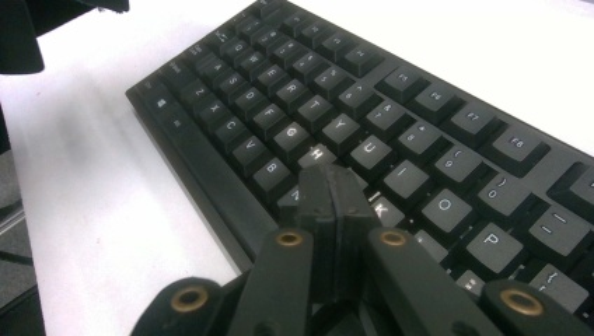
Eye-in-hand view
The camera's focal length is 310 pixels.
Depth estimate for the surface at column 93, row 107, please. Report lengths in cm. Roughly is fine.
That's 23 centimeters.
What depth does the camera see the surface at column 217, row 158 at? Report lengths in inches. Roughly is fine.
Approximately 6 inches.
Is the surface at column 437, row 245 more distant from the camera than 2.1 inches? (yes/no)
Yes.
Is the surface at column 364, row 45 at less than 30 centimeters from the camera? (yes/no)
Yes.
